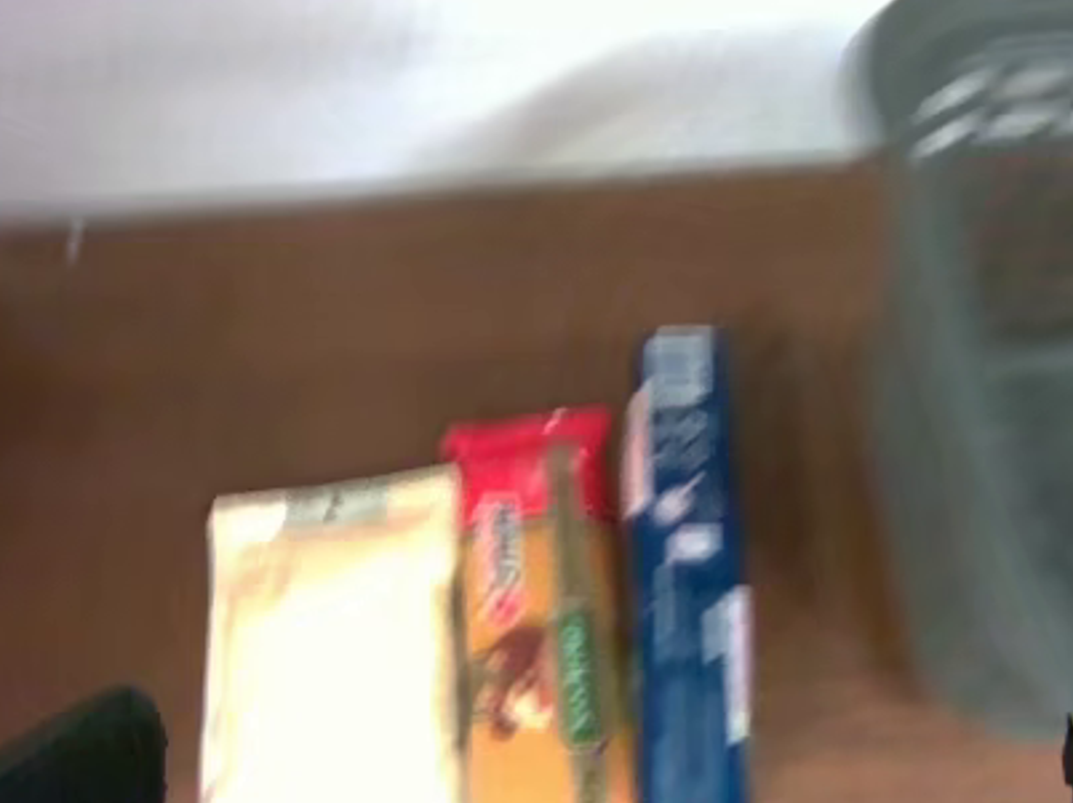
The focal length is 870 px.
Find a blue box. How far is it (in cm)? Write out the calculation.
Pixel: (687, 572)
Edges: (631, 583), (740, 578)
Apparent size = sqrt((740 - 631)^2 + (583 - 578)^2) = 109 px
True size: about 5.6 cm
Distance from the camera = focal length * true size / apparent size = 870 * 5.6 / 109 = 44.7 cm
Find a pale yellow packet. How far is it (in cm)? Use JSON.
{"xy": [332, 678], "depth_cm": 48.6}
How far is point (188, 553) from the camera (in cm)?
54.3
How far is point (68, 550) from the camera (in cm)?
54.8
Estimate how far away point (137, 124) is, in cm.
60.6
